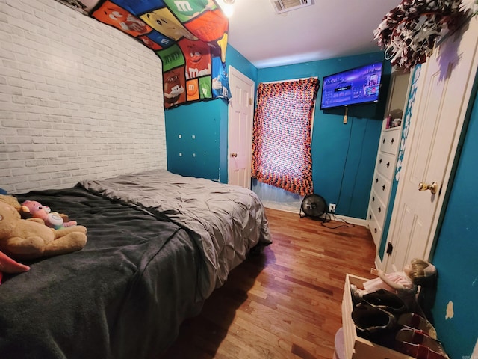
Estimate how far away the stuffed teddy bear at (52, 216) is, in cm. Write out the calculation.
Endpoints: (23, 202), (73, 226)
Real size ≈ 30.3 cm
Apparent size = sqrt((73 - 23)^2 + (226 - 202)^2) = 55 px
Focal length ≈ 190 px
Depth = focal length * real size / apparent size = 190 * 30.3 / 55 = 104.7 cm
